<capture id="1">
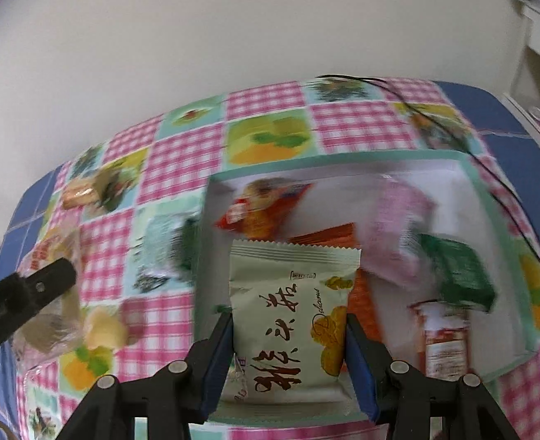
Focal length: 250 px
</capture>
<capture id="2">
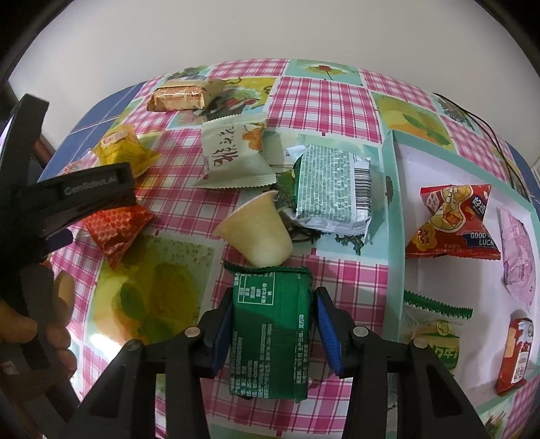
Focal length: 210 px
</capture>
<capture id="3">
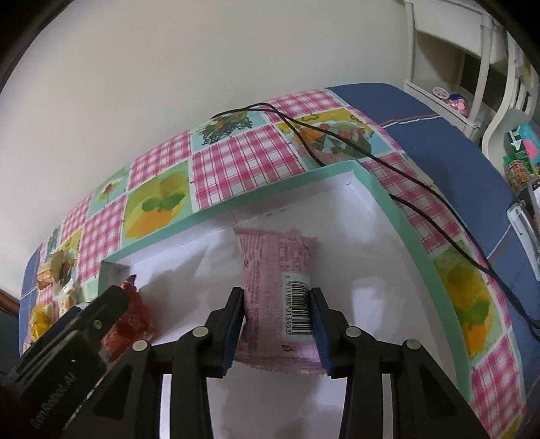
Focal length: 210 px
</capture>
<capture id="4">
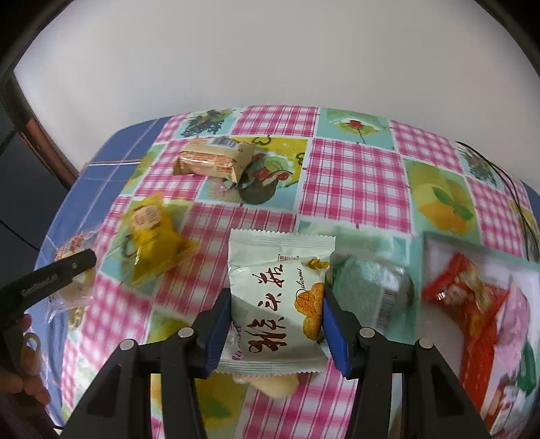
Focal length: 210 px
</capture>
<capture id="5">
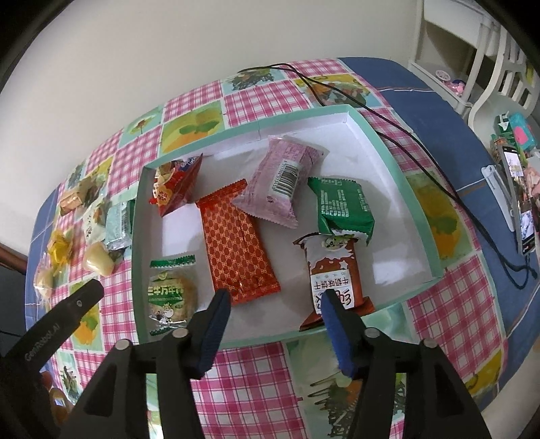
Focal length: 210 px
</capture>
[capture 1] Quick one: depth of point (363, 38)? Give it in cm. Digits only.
33

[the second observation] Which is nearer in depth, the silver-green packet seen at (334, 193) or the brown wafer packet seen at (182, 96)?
silver-green packet

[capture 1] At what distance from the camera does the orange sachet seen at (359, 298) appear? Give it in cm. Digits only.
18

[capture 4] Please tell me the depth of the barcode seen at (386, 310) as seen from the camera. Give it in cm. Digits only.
13

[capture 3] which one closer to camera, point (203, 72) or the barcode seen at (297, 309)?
barcode seen at (297, 309)

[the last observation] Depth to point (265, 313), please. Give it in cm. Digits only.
18

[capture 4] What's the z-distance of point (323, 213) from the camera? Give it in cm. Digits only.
20

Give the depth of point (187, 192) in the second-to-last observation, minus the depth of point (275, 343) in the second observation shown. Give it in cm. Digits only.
15

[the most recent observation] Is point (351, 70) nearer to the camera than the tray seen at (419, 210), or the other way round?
tray seen at (419, 210)

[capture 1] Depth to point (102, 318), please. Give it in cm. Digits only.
19

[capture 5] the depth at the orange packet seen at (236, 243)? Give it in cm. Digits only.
19

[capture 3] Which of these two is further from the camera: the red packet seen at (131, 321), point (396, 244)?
point (396, 244)

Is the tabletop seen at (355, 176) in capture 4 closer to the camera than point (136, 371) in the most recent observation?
No.

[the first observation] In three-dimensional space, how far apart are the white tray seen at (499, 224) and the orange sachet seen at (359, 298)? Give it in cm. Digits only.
17

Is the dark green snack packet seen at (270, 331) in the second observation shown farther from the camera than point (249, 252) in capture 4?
No.

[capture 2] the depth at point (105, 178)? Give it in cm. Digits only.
9

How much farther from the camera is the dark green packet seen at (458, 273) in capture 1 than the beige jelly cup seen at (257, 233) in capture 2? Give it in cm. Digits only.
3

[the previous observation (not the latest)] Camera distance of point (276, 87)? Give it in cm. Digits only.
28

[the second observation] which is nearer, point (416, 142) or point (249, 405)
point (249, 405)

